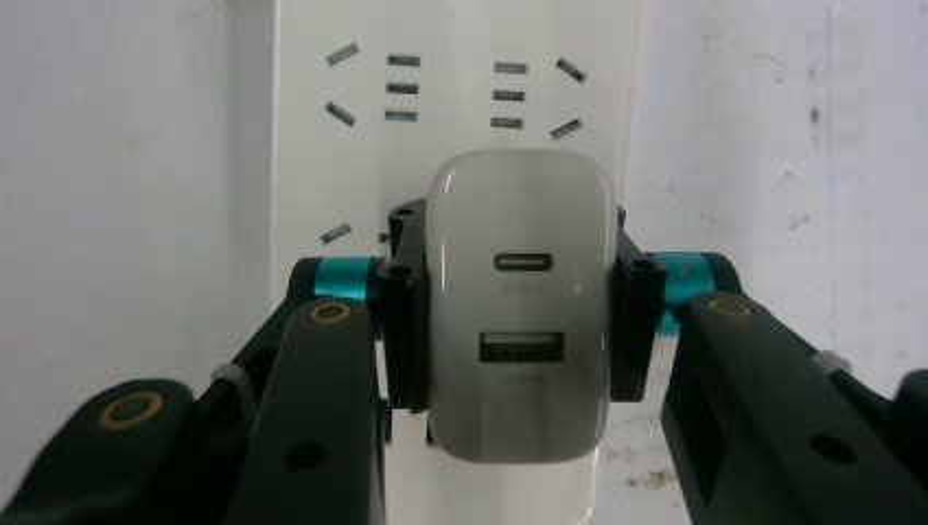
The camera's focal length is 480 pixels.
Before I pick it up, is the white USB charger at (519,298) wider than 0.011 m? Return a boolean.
true
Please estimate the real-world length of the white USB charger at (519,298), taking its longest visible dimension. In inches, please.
roughly 1.7 in
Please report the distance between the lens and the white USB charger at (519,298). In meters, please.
roughly 0.065 m
